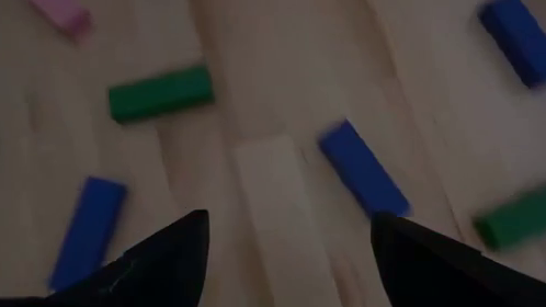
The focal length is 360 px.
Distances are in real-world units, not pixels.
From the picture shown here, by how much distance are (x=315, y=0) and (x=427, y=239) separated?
0.249 m

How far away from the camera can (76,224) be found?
224mm

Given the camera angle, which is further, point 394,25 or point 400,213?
point 394,25

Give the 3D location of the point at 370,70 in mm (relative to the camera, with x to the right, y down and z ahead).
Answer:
(73, -62, 272)

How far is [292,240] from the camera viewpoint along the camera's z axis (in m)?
0.237

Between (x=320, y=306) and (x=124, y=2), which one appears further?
(x=124, y=2)

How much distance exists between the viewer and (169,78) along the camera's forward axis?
0.252 metres

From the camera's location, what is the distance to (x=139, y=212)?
0.789 feet

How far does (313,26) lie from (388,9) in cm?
6.2

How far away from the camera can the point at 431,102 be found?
26.5cm

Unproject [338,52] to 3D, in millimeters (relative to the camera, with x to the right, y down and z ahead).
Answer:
(50, -77, 276)

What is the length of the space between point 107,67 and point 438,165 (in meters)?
0.254

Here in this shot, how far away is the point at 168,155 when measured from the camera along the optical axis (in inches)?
9.91

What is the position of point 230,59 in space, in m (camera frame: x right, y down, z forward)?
(-0.033, -0.072, 0.273)

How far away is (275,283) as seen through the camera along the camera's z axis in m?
0.230

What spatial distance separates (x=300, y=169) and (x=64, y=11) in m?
0.220

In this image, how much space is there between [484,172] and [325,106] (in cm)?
11.9

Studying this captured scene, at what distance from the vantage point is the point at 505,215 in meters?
0.232

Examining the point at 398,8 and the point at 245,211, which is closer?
the point at 245,211

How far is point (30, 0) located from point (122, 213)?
19.0 cm

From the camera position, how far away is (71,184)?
245mm
